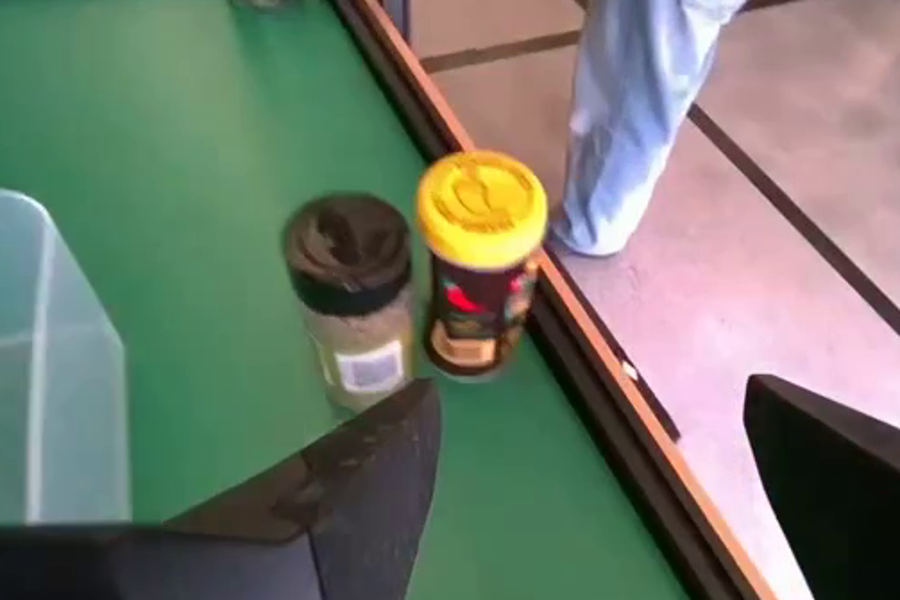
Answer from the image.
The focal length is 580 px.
[request] How far across, left or right, is the black-lidded jar seen at (353, 298) from the jaws? Reply in plain English.
[reply] The lateral move that lines the hand up with the black-lidded jar seen at (353, 298) is 73 millimeters to the left.
[request] In the direction the gripper is pointing, how far off is the black-lidded jar seen at (353, 298)? Reply in plain English.
[reply] In the gripper's forward direction, the gap from the tips to the black-lidded jar seen at (353, 298) measures 98 millimeters.
